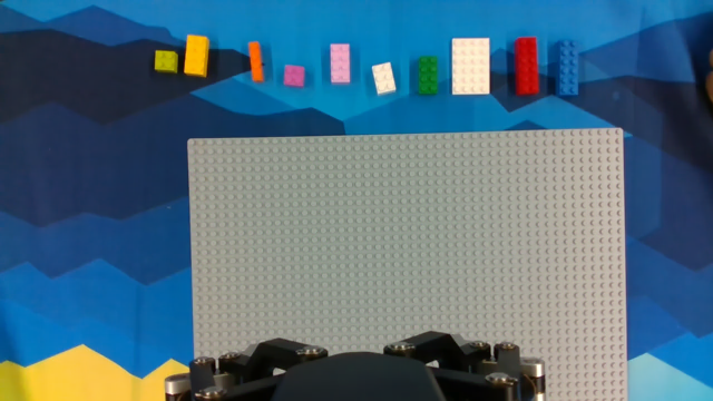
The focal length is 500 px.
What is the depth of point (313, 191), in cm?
44.6
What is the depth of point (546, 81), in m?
0.449
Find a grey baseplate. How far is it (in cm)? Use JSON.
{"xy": [377, 238], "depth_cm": 44.7}
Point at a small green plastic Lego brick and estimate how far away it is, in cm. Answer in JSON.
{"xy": [427, 61], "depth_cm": 43.7}
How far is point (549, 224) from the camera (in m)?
0.449
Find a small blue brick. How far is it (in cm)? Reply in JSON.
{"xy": [568, 79], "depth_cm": 44.2}
